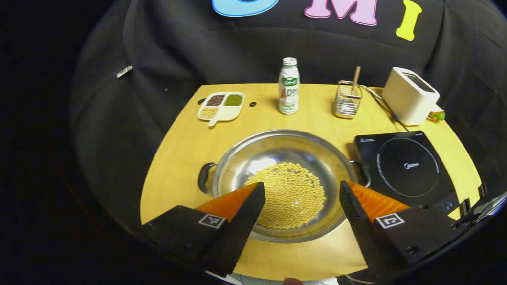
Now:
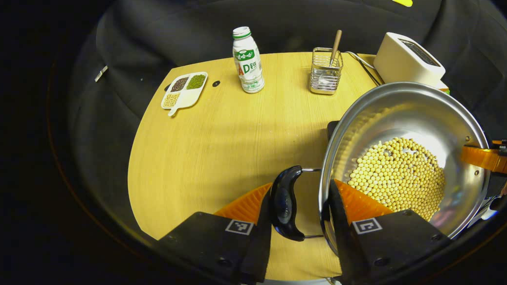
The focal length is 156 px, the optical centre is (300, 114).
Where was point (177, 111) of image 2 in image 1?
[216, 123]
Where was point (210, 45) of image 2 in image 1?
[245, 69]
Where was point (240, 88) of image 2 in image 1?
[276, 109]
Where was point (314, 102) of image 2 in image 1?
[339, 124]
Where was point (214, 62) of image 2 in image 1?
[248, 85]
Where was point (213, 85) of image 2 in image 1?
[250, 105]
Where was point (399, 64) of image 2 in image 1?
[402, 94]
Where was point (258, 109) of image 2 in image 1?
[294, 127]
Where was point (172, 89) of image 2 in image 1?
[208, 103]
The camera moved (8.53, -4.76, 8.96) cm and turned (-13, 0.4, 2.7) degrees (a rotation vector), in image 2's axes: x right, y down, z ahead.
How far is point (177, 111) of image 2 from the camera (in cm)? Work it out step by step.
Match in image 1: (216, 123)
Lens distortion: too large to triangulate
Depth by eye ≈ 37.4 cm
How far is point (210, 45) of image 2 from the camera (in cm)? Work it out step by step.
Match in image 1: (245, 69)
Lens distortion: too large to triangulate
Depth by eye ≈ 50.7 cm
